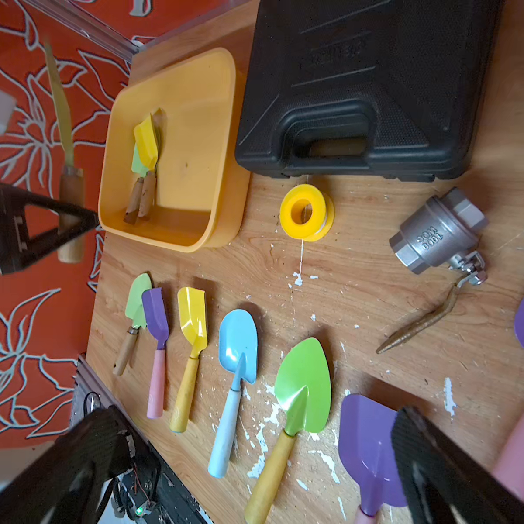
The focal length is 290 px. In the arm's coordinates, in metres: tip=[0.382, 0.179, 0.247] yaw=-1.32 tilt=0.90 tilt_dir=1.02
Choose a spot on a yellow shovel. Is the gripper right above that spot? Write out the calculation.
Yellow shovel: at (191, 297)
Spot straight below the gripper: (421, 344)
Error right in the picture ≈ -0.309 m
Error up in the picture ≈ 0.037 m
Picture right, in the arm's axes = (cos(yaw), sin(yaw)) = (cos(-1.32), sin(-1.32)) = (0.248, -0.969)
Picture up, in the arm's axes = (-sin(yaw), cos(yaw)) = (0.969, 0.248)
Move = error right * picture right + error up * picture up = -0.309 * (0.248, -0.969) + 0.037 * (0.969, 0.248) = (-0.041, 0.309) m
New position = tip + move = (0.382, 0.179) + (-0.041, 0.309) = (0.341, 0.488) m
Length of the move = sqrt((-0.041)^2 + 0.309^2) = 0.312 m
Lined up (within 0.02 m)? 0.312 >= 0.02, so no
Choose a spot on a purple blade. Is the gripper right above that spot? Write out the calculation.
Purple blade: at (366, 452)
Spot straight below the gripper: (421, 344)
Error right in the picture ≈ -0.052 m
Error up in the picture ≈ -0.100 m
Picture right, in the arm's axes = (cos(yaw), sin(yaw)) = (cos(-1.32), sin(-1.32)) = (0.248, -0.969)
Picture up, in the arm's axes = (-sin(yaw), cos(yaw)) = (0.969, 0.248)
Move = error right * picture right + error up * picture up = -0.052 * (0.248, -0.969) + (-0.100) * (0.969, 0.248) = (-0.110, 0.026) m
New position = tip + move = (0.382, 0.179) + (-0.110, 0.026) = (0.272, 0.205) m
Length of the move = sqrt((-0.110)^2 + 0.026^2) = 0.113 m
Lined up (within 0.02 m)? 0.113 >= 0.02, so no
